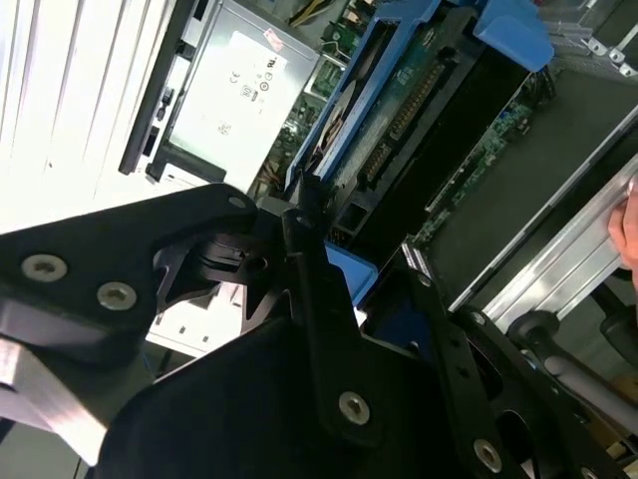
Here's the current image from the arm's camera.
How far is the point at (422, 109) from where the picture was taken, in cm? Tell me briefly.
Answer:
Along the camera's viewing axis, the point at (422, 109) is 11.2 centimetres out.
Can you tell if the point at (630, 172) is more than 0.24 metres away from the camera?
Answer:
Yes
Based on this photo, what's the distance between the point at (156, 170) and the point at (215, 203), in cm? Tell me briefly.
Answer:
The straight-line distance between the point at (156, 170) and the point at (215, 203) is 24.7 centimetres.
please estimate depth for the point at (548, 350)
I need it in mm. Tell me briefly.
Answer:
From where the picture was taken, the point at (548, 350) is about 599 millimetres away.
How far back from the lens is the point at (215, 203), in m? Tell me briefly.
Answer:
The estimated depth of the point at (215, 203) from the camera is 0.103 metres.
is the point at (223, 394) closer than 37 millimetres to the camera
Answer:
No
